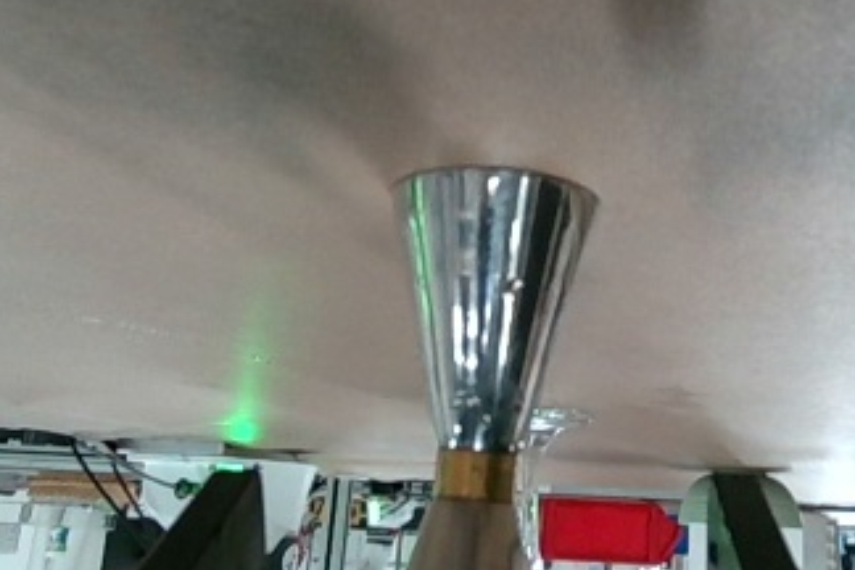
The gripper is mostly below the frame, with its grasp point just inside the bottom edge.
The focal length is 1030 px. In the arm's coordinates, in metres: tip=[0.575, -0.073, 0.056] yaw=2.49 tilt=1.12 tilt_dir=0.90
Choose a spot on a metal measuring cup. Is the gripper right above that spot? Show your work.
Metal measuring cup: pixel (489, 317)
Spot straight below the gripper: (482, 553)
Error right in the image ≈ -0.001 m
Error up in the image ≈ -0.005 m, after correcting for the viewing angle (in raw pixels, the point is above the landing spot)
Image right, in the arm's axes = (cos(yaw), sin(yaw)) = (cos(2.49), sin(2.49)) = (-0.795, 0.606)
Image up, in the arm's axes = (-sin(yaw), cos(yaw)) = (-0.606, -0.795)
Move = error right × image right + error up × image up = -0.001 × (-0.795, 0.606) + (-0.005) × (-0.606, -0.795) = (0.004, 0.003) m
Goal = tip + move = (0.575, -0.073) + (0.004, 0.003) = (0.579, -0.070) m
Distance to move = √(0.004² + 0.003²) = 0.005 m
Lined up (within 0.02 m)? 0.005 < 0.02, so yes
